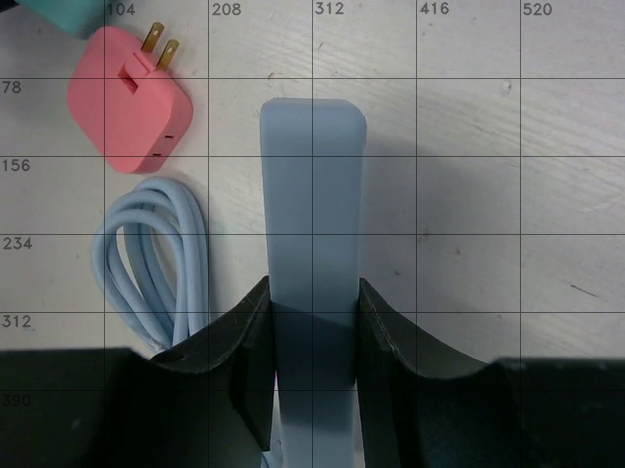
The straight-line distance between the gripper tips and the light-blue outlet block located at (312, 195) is 54 mm.
